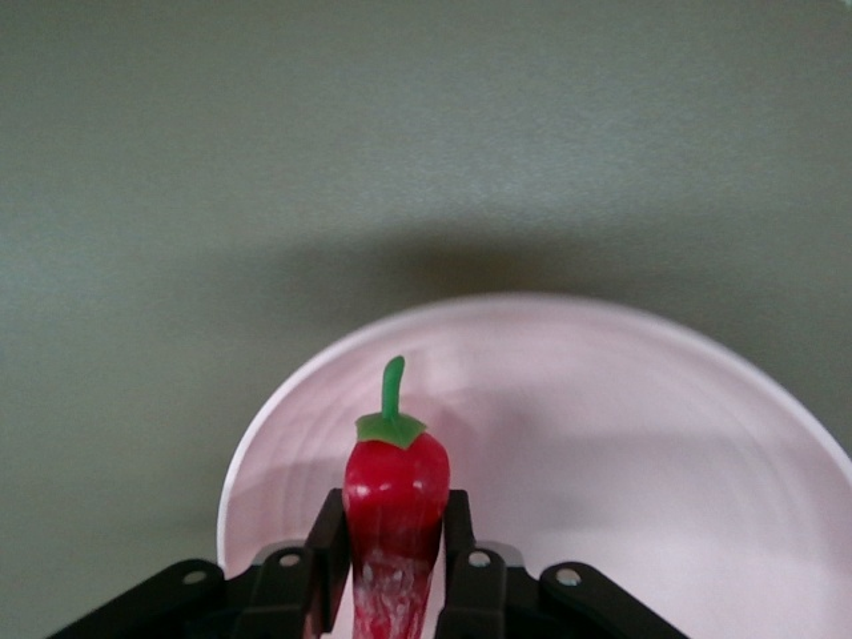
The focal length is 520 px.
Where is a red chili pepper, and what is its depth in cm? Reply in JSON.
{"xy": [396, 497], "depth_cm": 12.8}
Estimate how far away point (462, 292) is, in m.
0.169
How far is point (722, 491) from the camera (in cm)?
15.9
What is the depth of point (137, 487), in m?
0.194
